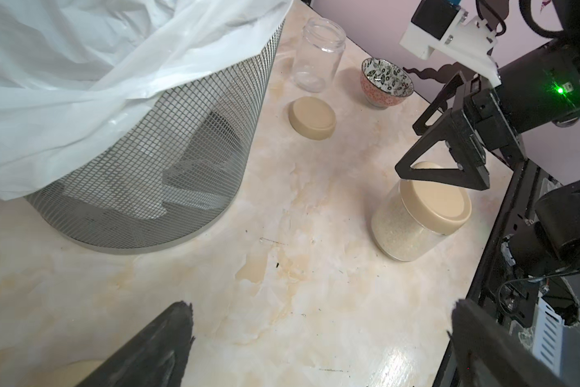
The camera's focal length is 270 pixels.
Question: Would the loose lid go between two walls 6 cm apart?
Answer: no

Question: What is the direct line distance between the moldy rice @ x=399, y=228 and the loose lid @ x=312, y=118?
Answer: approximately 21.8 cm

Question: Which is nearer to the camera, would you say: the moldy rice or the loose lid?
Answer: the moldy rice

